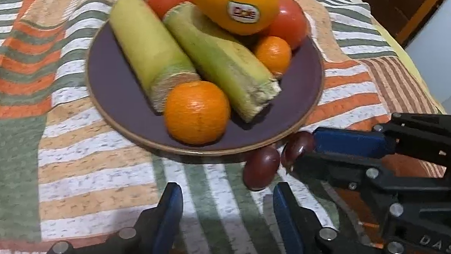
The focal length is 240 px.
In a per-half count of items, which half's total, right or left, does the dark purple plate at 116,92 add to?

left

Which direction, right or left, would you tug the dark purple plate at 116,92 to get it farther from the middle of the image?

left

